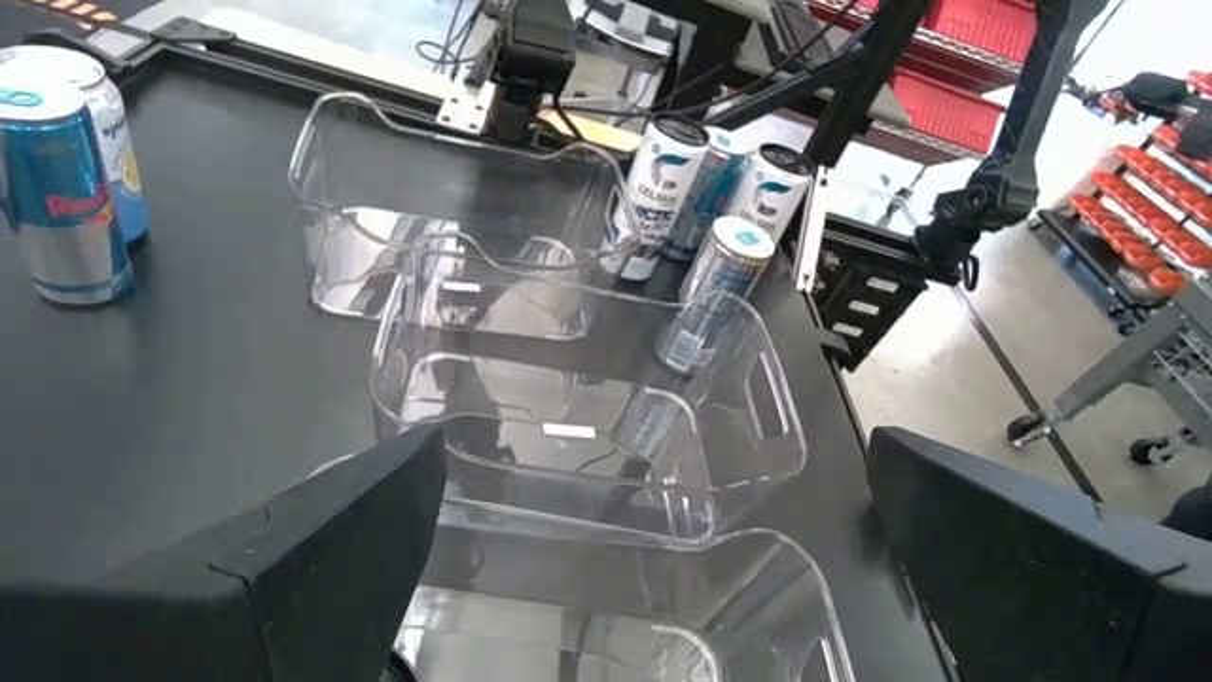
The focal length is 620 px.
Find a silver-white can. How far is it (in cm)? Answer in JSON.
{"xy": [777, 179], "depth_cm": 54.4}
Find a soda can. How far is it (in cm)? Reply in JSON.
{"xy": [57, 205], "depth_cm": 36.0}
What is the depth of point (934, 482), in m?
0.09
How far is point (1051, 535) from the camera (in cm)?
6.9
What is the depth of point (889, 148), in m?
3.14
